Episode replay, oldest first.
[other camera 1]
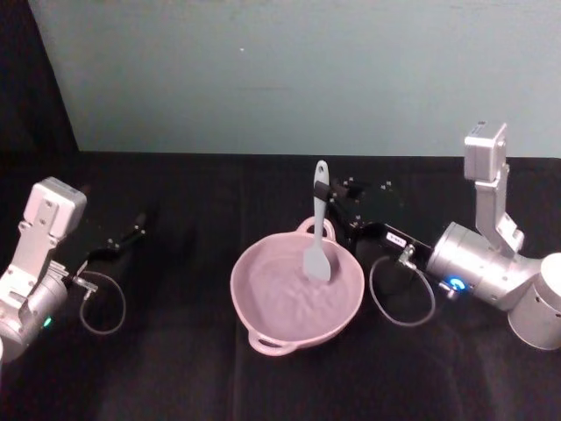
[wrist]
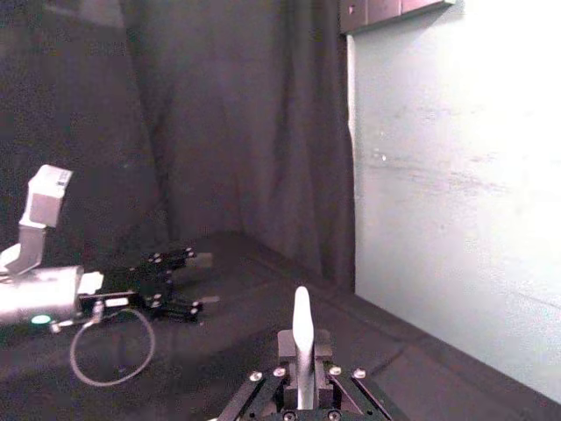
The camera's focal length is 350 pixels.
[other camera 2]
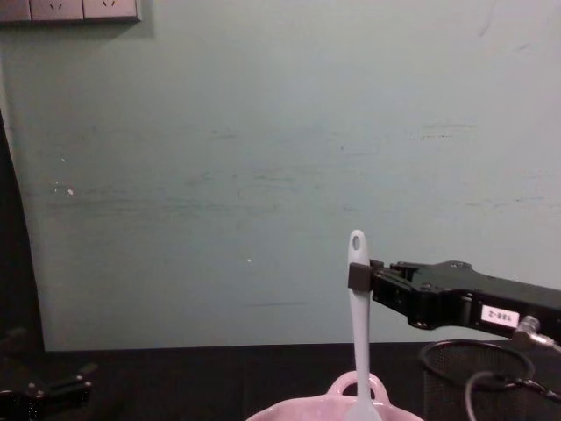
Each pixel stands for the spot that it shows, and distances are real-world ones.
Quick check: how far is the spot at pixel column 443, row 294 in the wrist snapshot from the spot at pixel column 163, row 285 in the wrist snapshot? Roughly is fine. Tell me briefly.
About 637 mm.
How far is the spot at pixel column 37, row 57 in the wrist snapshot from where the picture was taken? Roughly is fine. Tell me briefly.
652 mm or so.
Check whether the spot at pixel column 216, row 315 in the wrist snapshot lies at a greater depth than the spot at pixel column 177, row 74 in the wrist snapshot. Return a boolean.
false
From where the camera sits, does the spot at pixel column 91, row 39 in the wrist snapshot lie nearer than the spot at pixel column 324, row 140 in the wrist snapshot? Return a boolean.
true
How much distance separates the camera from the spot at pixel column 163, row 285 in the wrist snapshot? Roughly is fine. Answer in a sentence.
The depth is 399 mm.
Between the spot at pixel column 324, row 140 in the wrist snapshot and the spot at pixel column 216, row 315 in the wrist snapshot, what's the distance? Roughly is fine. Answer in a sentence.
My estimate is 530 mm.
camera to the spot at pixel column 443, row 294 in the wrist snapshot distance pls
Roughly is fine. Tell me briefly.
About 775 mm from the camera.
